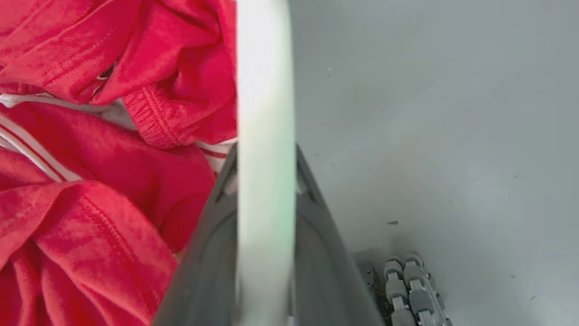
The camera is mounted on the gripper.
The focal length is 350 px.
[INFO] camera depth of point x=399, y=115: 0.418 m
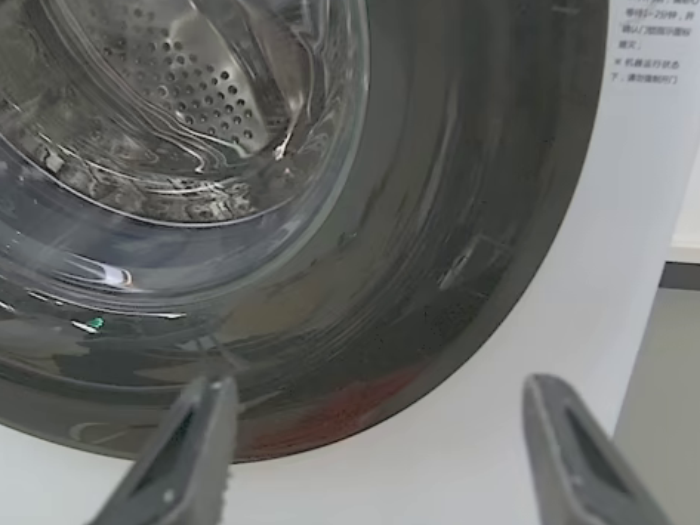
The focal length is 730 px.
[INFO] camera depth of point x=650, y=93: 0.340 m
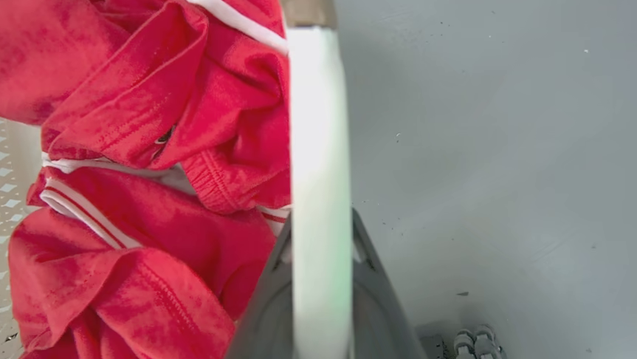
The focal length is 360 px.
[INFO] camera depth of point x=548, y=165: 0.380 m
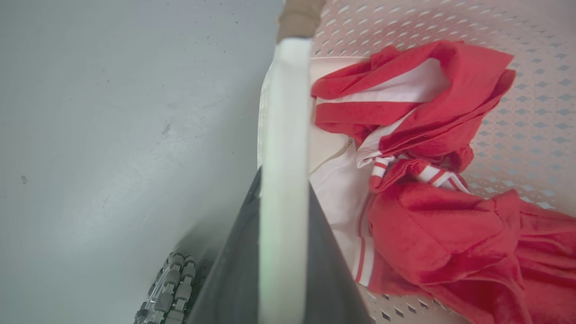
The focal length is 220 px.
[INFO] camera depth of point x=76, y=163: 0.380 m
